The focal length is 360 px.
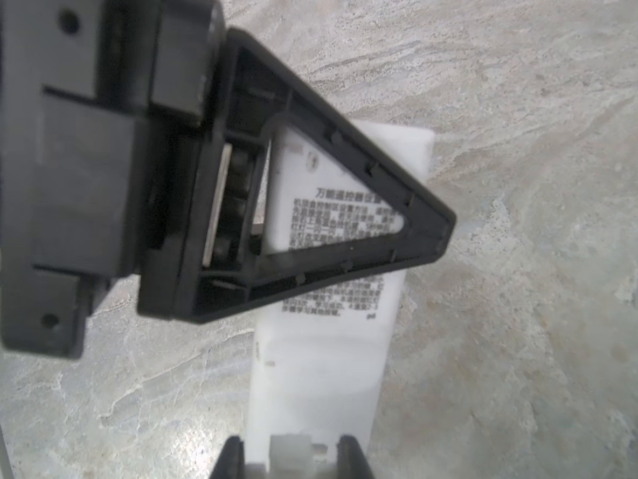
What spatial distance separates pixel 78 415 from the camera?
0.242 metres

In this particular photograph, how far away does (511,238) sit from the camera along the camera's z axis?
9.53 inches

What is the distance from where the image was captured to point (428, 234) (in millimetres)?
111

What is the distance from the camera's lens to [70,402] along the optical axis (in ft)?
0.808

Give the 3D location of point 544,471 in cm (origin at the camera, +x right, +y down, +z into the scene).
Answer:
(11.5, 11.2, 19.3)

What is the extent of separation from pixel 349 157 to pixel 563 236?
20.0 centimetres

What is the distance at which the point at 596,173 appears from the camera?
25.0cm

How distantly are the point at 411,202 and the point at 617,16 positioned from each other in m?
0.305

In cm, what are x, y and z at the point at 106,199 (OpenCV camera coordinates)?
(-3.5, -0.6, 5.7)

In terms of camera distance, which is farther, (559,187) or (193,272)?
(559,187)

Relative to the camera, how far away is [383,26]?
332mm

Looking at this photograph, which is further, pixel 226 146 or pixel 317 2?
pixel 317 2

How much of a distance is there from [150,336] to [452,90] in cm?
28.9

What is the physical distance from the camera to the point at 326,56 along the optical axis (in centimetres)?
33.1

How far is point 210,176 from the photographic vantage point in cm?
7.8

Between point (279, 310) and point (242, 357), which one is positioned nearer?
point (279, 310)

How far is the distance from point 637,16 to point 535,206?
0.166 m

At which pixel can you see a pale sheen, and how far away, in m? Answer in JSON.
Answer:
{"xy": [192, 448], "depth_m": 0.222}
